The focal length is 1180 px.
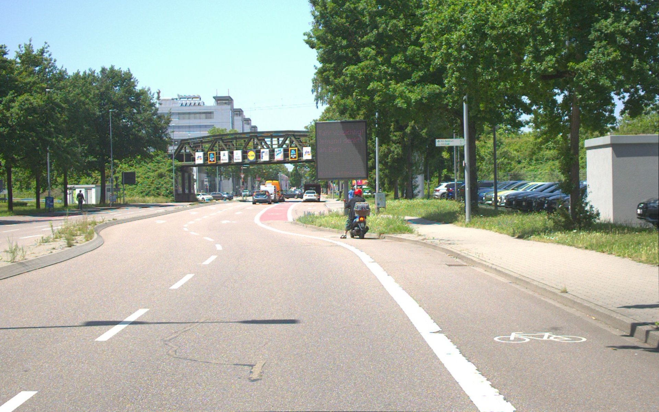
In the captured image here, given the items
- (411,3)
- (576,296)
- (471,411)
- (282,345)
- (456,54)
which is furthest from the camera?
(411,3)

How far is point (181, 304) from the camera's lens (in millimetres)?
15589

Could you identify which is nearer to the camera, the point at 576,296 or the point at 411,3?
the point at 576,296

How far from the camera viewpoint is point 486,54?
31.0m

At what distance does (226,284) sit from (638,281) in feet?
20.8

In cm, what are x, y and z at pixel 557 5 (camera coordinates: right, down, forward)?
(548, -464, 2798)

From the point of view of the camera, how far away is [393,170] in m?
80.0

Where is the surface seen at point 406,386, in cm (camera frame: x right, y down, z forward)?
(62, 143, 919)

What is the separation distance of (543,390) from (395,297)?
25.1ft

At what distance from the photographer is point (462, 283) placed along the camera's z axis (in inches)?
740

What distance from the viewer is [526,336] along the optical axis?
1197 centimetres

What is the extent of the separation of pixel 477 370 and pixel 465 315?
4.23 meters

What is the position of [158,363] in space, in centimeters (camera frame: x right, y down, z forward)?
(-148, 140, 1029)

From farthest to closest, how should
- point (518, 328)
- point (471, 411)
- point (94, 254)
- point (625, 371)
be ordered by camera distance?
point (94, 254)
point (518, 328)
point (625, 371)
point (471, 411)

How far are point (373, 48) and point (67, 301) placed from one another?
3446cm

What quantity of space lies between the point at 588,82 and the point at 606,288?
492 inches

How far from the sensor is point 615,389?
8.86 m

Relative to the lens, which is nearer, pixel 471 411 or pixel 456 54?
pixel 471 411

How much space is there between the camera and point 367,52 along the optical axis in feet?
162

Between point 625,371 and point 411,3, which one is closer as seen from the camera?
point 625,371

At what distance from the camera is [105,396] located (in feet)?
28.5

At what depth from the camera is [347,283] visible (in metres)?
19.0

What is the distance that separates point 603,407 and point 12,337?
641cm
